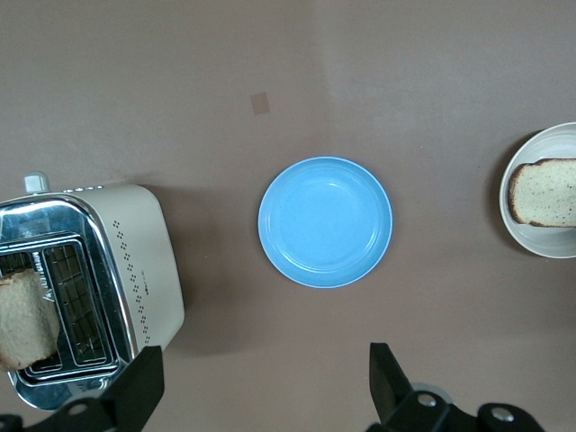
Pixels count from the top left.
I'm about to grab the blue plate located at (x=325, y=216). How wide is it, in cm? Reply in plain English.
From the image, the width of the blue plate located at (x=325, y=216) is estimated at 19.8 centimeters.
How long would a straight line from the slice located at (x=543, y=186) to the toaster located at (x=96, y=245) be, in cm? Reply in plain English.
The straight-line distance between the slice located at (x=543, y=186) and the toaster located at (x=96, y=245) is 59.8 centimeters.
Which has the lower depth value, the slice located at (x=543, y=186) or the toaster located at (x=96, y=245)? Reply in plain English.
Of the slice located at (x=543, y=186) and the toaster located at (x=96, y=245), the lower depth value goes to the toaster.
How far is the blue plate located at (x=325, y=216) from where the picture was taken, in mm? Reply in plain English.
The distance from the camera to the blue plate located at (x=325, y=216) is 532 millimeters.
